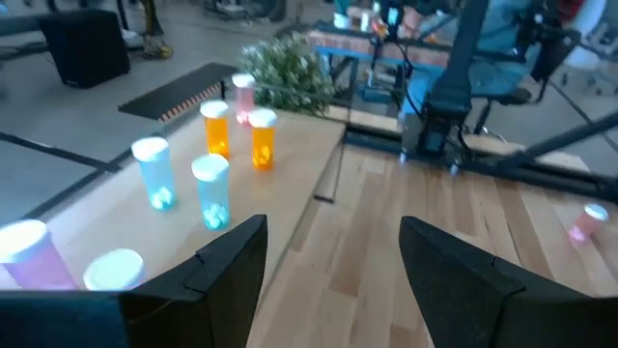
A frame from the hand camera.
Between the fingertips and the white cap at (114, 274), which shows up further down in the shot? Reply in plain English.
In the shot, the white cap at (114, 274) appears further down.

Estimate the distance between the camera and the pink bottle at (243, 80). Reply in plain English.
The pink bottle at (243, 80) is at a depth of 40.6 centimetres.

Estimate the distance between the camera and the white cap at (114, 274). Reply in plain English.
The white cap at (114, 274) is at a depth of 16.0 centimetres.

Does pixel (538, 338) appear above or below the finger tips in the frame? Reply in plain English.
Pixel (538, 338) appears below the finger tips in the frame.

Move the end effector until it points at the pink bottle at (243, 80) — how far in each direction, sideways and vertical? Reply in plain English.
The planar move that aligns the end effector with the pink bottle at (243, 80) is 9.9 centimetres to the left and 3.4 centimetres up.

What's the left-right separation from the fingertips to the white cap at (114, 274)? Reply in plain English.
The lateral offset of the white cap at (114, 274) from the gripper fingertips is 11.1 centimetres to the left.

